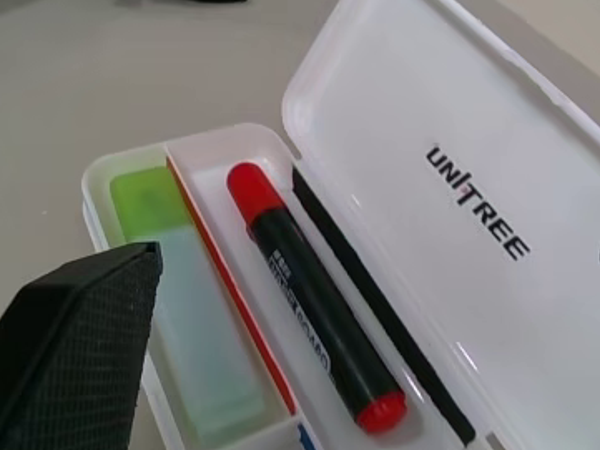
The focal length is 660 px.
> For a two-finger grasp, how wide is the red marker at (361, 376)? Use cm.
1.8 cm
